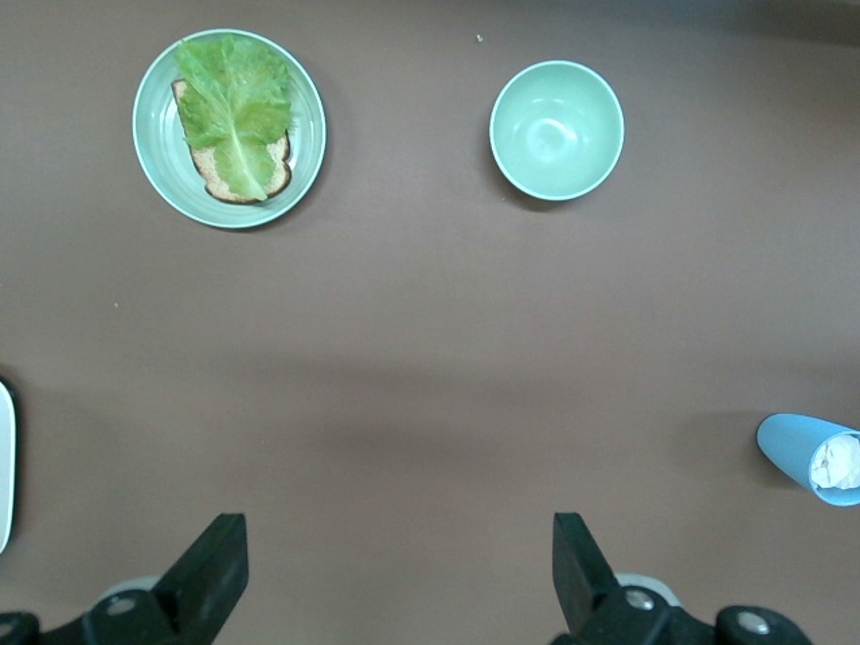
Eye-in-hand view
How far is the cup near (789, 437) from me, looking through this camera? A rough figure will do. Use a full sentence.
In camera coordinates, the cup near (789, 437) has a depth of 55cm.
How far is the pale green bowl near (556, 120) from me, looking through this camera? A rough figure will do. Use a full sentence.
In camera coordinates, the pale green bowl near (556, 120) has a depth of 55cm.
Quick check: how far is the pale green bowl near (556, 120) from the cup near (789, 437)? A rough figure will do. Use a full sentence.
The 3D distance between the pale green bowl near (556, 120) and the cup near (789, 437) comes to 42cm.
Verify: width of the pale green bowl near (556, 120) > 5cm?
yes
